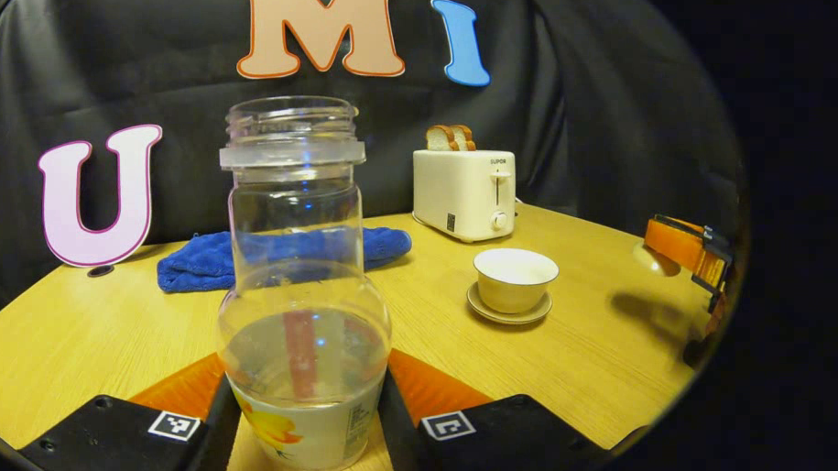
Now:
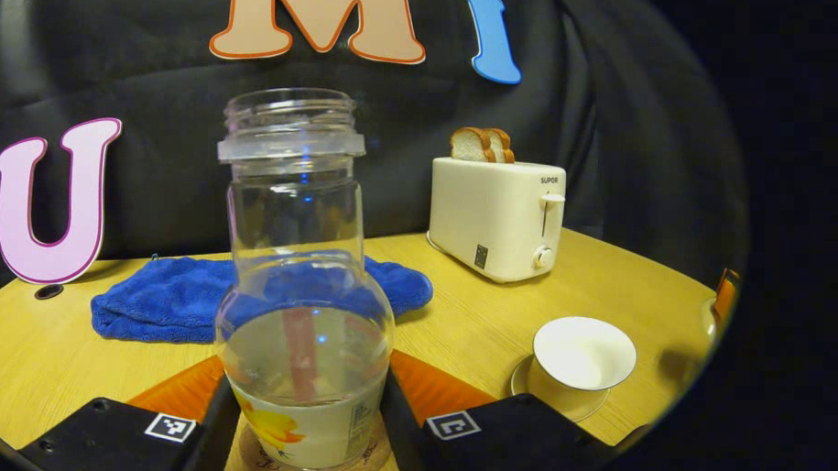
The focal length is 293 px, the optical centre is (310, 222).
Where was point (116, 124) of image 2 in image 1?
[157, 130]
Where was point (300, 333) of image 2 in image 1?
moved
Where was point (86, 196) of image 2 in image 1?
[135, 189]
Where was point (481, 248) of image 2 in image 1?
[450, 216]
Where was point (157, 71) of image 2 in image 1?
[191, 87]
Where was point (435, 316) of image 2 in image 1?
[416, 263]
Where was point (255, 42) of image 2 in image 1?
[272, 65]
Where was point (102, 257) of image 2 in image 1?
[147, 241]
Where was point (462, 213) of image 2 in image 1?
[435, 191]
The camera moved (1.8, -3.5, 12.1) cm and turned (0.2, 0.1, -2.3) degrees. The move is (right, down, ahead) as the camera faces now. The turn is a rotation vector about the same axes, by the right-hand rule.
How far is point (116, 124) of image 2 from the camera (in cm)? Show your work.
Match in image 1: (157, 130)
Lens distortion: too large to triangulate
Depth by eye ≈ 35.5 cm
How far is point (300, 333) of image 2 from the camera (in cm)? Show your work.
Match in image 1: it moved, so can't triangulate
Depth by eye ≈ 7.6 cm
